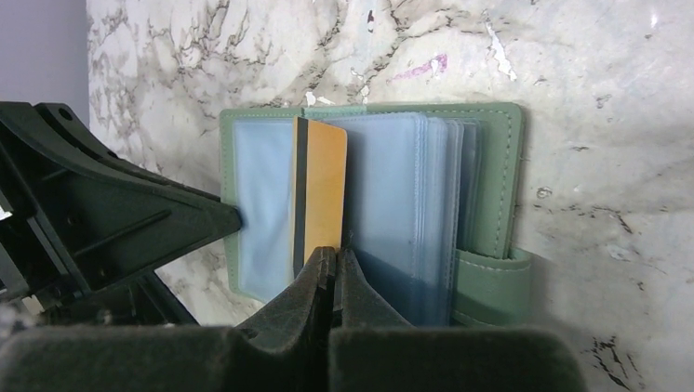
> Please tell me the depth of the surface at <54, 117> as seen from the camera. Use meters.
0.211
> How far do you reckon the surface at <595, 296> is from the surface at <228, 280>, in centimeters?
21.4
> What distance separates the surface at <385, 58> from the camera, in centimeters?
15.0
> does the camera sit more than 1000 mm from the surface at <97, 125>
no
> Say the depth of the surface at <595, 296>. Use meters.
0.102
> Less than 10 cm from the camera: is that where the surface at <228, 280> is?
no
